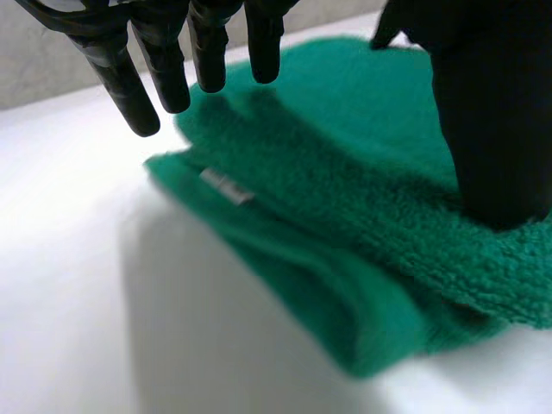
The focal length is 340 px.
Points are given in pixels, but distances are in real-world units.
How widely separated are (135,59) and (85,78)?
9.2cm

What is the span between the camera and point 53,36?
54.4 cm

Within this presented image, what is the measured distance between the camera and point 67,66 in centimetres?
56.9

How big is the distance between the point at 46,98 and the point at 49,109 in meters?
0.06

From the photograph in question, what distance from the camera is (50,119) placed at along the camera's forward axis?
501 mm

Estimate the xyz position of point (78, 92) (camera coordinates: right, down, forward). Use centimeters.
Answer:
(-33.9, -20.1, 57.6)

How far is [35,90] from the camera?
1.851 ft

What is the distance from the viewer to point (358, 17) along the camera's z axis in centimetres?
74.8

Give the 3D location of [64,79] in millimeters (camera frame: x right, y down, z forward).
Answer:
(-364, -223, 575)

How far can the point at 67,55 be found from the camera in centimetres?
56.2

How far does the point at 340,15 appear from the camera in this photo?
72.8cm

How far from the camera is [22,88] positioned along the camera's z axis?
0.56 m

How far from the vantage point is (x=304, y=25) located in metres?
0.70

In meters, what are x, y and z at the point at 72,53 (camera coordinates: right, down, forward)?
(-0.344, -0.264, 0.563)
